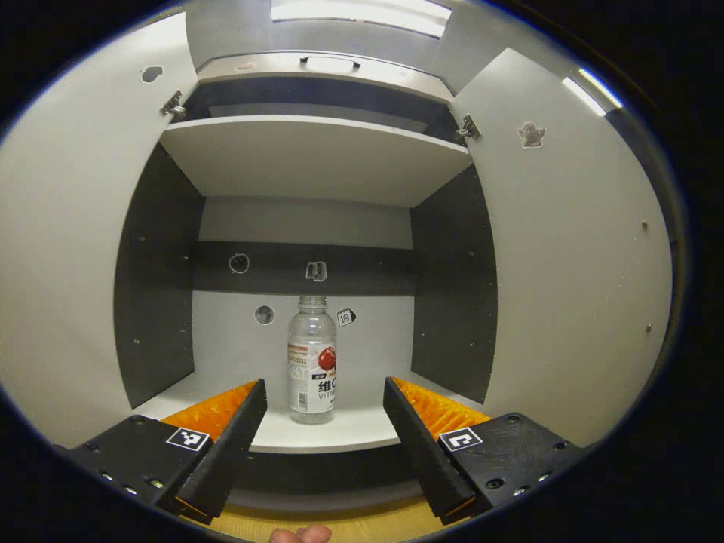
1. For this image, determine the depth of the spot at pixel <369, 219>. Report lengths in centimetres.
52.4
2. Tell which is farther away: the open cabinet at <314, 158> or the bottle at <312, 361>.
open cabinet
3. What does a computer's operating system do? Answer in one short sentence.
It manages the computer's hardware and lets other programs run on it.
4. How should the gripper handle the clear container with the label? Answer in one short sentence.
Grip it gently around the middle and keep it upright, since thin plastic can be squashed and it could tip over.
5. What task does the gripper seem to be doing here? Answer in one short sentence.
It seems to be reaching into a cabinet to pick up or put down a bottle.
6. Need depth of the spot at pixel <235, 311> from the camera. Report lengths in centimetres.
41.6
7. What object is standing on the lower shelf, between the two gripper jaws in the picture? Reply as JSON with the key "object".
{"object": "bottle"}
